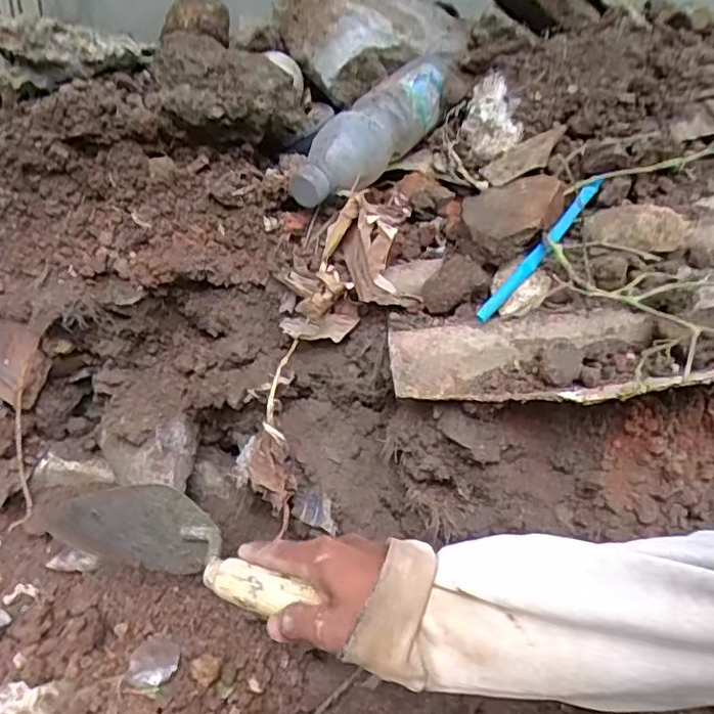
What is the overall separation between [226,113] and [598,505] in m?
0.424

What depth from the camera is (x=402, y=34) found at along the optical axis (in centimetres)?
58.5

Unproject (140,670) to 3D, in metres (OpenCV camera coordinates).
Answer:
(-0.184, 0.267, 0.530)

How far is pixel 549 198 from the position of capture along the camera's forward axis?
18.68 inches

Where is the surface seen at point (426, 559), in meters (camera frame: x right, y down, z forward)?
(0.042, 0.124, 0.383)

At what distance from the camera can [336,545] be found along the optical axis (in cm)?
40.6

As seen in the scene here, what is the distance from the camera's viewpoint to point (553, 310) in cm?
44.3

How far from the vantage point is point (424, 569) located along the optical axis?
37.3 centimetres

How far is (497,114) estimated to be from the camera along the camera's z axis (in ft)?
1.806

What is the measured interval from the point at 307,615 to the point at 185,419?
0.231 meters

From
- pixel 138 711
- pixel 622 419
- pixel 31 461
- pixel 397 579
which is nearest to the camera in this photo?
pixel 397 579

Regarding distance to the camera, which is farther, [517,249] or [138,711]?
[138,711]

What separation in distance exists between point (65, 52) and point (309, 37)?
21.9 centimetres

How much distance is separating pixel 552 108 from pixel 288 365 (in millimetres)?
315

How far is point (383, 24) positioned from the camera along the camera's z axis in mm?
573

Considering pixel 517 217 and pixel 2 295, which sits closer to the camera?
pixel 517 217

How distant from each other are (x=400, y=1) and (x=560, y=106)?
197 mm

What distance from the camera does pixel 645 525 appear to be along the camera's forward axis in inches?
17.10

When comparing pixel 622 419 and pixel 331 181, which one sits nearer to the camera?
pixel 622 419

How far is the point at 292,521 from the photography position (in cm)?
54.4

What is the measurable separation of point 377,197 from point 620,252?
23.3 centimetres

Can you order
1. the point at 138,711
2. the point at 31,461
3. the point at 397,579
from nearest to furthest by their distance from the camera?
the point at 397,579 → the point at 138,711 → the point at 31,461

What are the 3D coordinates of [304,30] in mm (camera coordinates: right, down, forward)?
(-51, -315, 599)
